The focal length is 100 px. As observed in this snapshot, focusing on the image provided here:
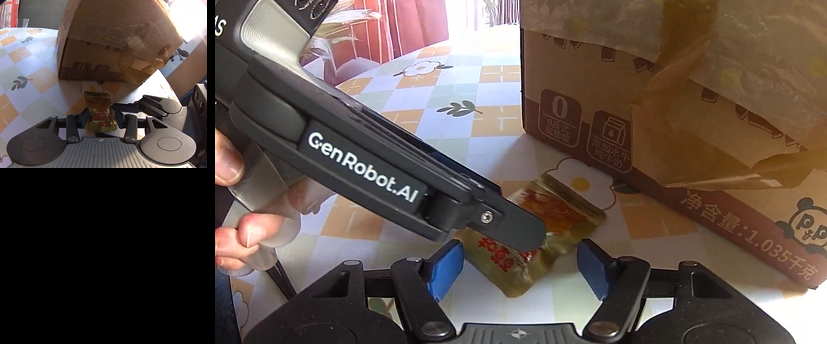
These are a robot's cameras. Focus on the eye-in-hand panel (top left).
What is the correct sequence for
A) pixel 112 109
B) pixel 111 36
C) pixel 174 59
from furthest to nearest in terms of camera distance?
pixel 174 59, pixel 112 109, pixel 111 36

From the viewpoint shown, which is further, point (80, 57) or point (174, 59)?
point (174, 59)

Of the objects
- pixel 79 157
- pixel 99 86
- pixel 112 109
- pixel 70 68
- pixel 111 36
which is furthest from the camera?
pixel 99 86

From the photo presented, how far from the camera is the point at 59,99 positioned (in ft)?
0.52

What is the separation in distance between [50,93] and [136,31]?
0.19 m

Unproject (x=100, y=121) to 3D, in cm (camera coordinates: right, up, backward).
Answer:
(-0.2, -5.8, -15.8)

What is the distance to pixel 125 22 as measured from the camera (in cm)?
11.6

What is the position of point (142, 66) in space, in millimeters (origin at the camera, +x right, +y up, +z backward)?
(94, 50, -208)

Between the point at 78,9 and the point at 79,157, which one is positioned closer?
the point at 79,157

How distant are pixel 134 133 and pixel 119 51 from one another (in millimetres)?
145

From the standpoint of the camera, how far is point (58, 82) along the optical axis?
179mm

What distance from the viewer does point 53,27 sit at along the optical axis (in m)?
1.01

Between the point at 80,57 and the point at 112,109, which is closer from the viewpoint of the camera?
the point at 80,57

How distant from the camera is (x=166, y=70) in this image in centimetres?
125.7

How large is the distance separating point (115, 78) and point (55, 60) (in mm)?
156

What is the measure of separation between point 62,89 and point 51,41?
18.5 cm

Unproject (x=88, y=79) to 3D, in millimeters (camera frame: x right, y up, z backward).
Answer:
(-29, 18, -210)

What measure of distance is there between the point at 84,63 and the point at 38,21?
130.9 cm

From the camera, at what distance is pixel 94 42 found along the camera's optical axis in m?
0.13

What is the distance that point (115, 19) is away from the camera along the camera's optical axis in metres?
0.11

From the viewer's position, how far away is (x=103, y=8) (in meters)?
0.09

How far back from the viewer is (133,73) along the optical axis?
6.81 inches

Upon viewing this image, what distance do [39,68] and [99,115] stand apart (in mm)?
157
